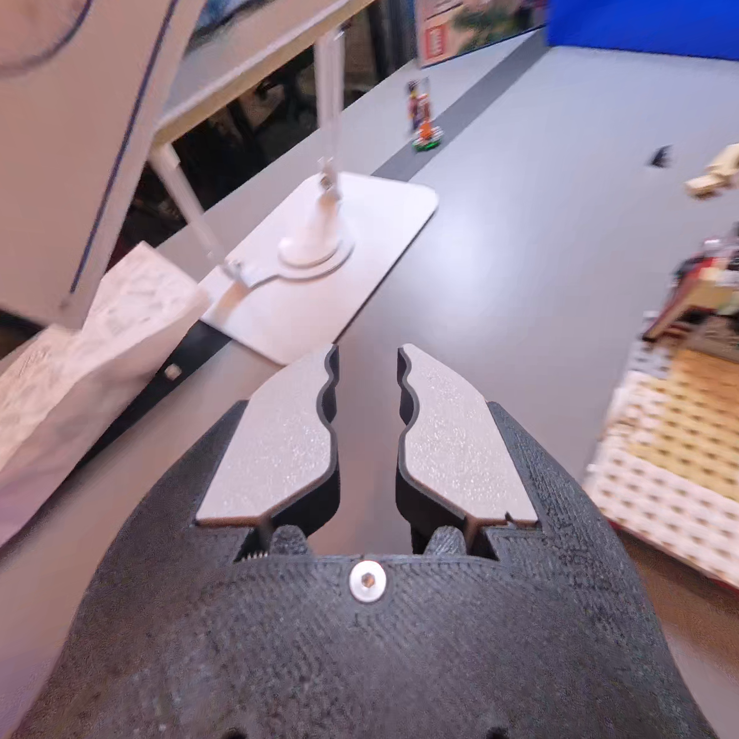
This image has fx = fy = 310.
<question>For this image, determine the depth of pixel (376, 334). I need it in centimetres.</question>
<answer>23.8</answer>
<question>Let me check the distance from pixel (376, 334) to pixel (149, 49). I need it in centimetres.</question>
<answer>17.7</answer>
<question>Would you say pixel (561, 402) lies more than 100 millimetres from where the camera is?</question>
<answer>Yes</answer>
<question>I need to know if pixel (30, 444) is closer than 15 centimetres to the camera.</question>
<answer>No</answer>
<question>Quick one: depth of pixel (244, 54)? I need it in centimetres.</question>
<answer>13.4</answer>
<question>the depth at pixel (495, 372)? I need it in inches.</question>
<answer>8.0</answer>
